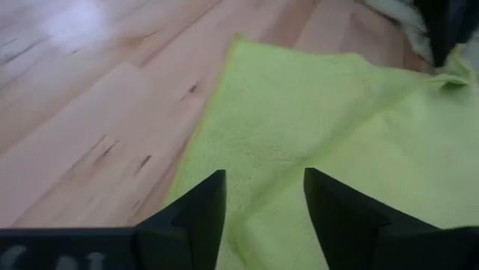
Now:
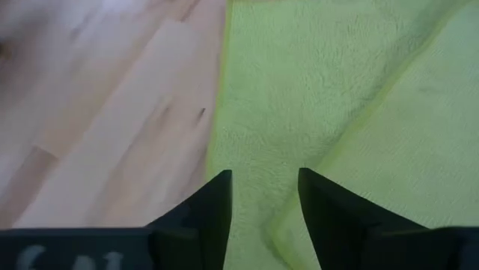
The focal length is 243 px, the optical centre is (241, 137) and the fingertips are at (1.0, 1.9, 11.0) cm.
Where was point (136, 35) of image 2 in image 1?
[86, 72]
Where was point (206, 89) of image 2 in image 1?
[156, 135]
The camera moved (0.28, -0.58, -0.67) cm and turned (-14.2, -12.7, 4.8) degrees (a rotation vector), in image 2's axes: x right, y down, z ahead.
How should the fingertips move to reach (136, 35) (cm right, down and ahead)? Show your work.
Match in image 1: (86, 72)
Lens distortion: small
With the camera's turn undone = (86, 72) rotated by (14.2, 12.7, -4.8) degrees = (136, 25)
Parallax in y = 25 - 35 = -10 px
Pixels from centre = 25 - 137 = -112 px
Depth = (focal length × move down - pixels from centre × move ahead) / parallax = (243 × (-0.58) - (-112) × (-0.67)) / (-10) = (-140.94 - 75.04) / (-10) = -215.98 / (-10) = 21.6 cm
Right of the camera = (x - centre x) × depth / focal length = (136 - 241) × 21.6 / 243 = -9.3 cm
Down from the camera = (y - centre y) × depth / focal length = (35 - 137) × 21.6 / 243 = -9.1 cm
From the fingertips = (right, down, depth) - fingertips = (-9.3, -9.1, 21.6) - (1.0, 1.9, 11.0) = (-10.3, -11.0, 10.6) cm
Would closing now pinch that exact spot? no
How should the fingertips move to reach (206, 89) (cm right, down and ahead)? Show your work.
Match in image 1: (156, 135)
Lens distortion: small
With the camera's turn undone = (156, 135) rotated by (14.2, 12.7, -4.8) degrees = (209, 80)
Parallax in y = 80 - 89 = -9 px, too small to triangulate
Depth by eye ≈ 18.4 cm
Right of the camera = (x - centre x) × depth / focal length = (206 - 241) × 18.4 / 243 = -2.7 cm
Down from the camera = (y - centre y) × depth / focal length = (89 - 137) × 18.4 / 243 = -3.6 cm
From the fingertips = (right, down, depth) - fingertips = (-2.7, -3.6, 18.4) - (1.0, 1.9, 11.0) = (-3.7, -5.5, 7.4) cm
Would closing now pinch that exact spot? no
